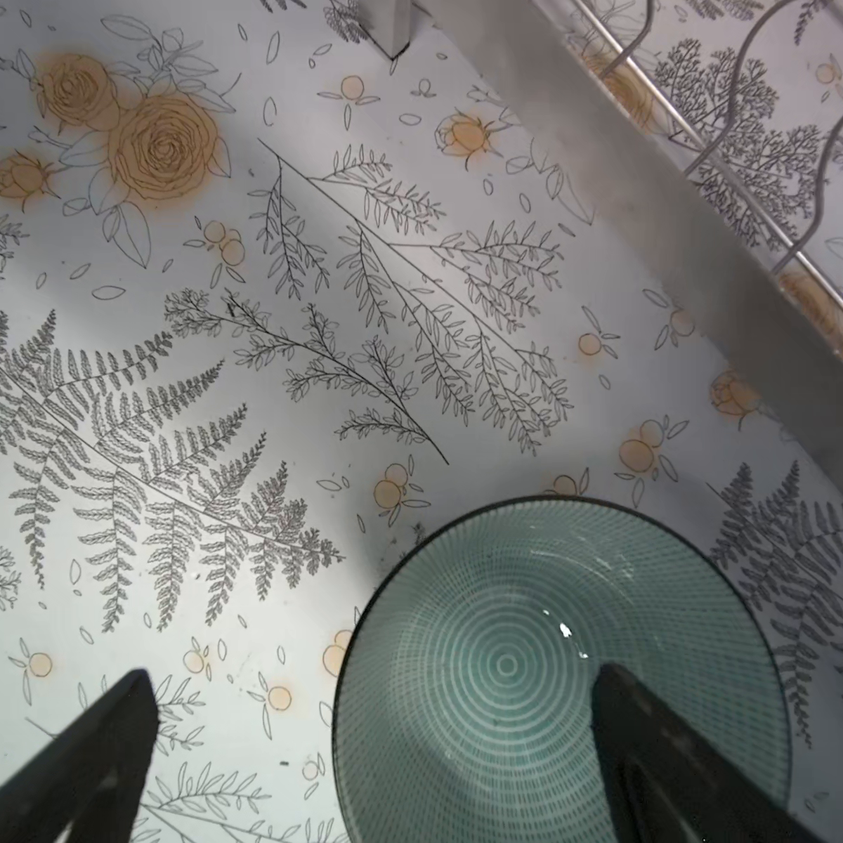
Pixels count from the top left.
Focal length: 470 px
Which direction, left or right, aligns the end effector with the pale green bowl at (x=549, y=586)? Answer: Looks like right.
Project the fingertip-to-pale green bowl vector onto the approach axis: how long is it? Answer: 2.3 in more.
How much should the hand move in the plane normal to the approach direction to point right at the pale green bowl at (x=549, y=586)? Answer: Move the gripper 2.3 in to the right and 1.2 in down.
